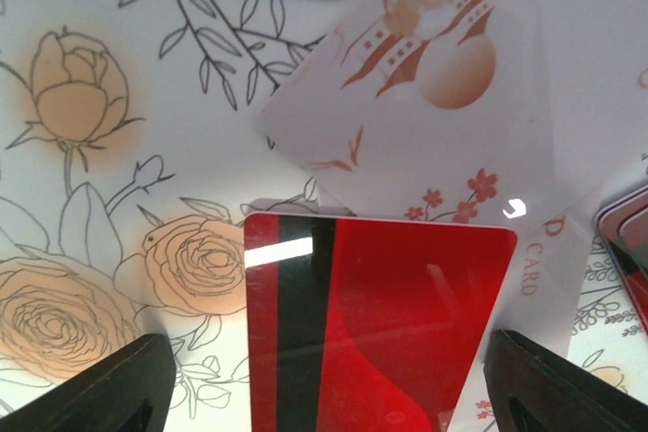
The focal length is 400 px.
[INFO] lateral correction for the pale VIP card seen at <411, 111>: right
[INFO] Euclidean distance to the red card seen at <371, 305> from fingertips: 2 centimetres
